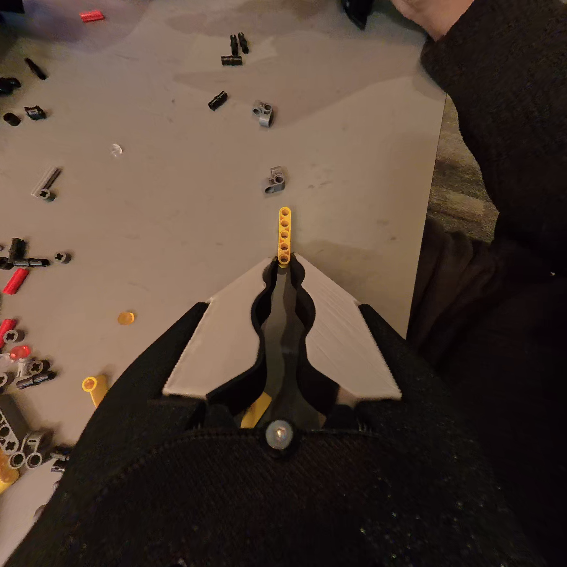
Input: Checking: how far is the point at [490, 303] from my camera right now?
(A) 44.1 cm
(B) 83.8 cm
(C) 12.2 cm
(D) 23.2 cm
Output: D
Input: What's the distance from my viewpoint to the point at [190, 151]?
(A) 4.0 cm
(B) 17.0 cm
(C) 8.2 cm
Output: B
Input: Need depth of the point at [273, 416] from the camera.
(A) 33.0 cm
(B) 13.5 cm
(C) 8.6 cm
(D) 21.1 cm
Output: B
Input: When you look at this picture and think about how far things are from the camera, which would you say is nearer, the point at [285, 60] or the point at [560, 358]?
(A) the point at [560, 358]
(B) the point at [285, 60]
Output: A
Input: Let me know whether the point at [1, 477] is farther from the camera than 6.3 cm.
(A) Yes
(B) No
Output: A
